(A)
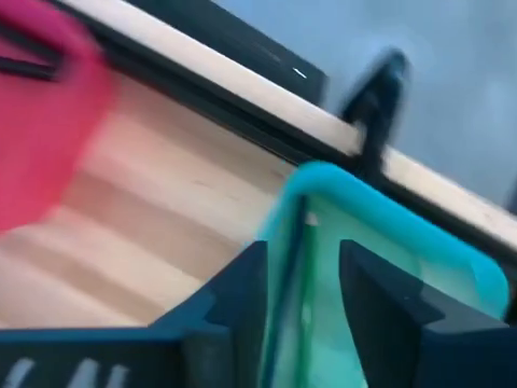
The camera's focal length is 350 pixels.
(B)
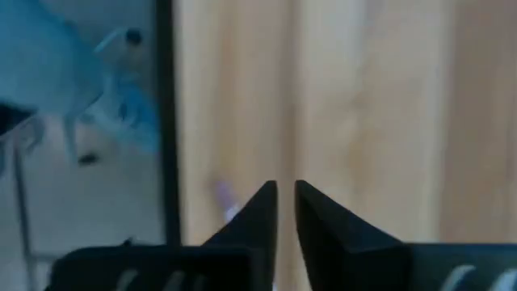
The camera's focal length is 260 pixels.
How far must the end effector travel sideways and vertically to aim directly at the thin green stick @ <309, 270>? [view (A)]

To aim the arm at the thin green stick @ <309, 270>, jog it 12 mm right and 72 mm down.

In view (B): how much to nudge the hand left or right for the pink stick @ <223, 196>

Relative to the jaws, the side-to-side position of the pink stick @ <223, 196> is 41 mm left.

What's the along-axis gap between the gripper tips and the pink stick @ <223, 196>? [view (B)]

Ignoring sideways offset, the pink stick @ <223, 196> is ahead of the fingertips along the gripper's pointing direction by 78 mm.

